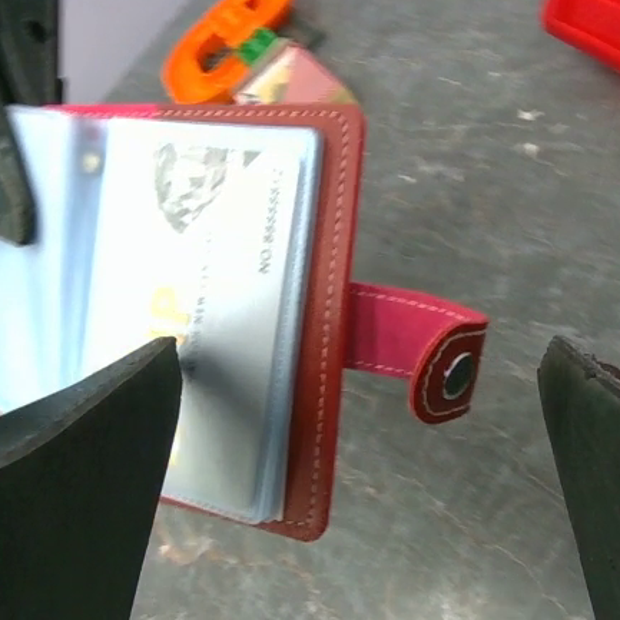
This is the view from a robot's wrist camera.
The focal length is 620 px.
Sliding the card holder seen at (x=380, y=330) over to the credit card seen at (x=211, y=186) would move it in the image in this vertical direction: up.
Direction to move the gripper sideways, away from the credit card: right.
To place the credit card at the card holder seen at (x=380, y=330), the robot would have to move it horizontally to the right in the image.
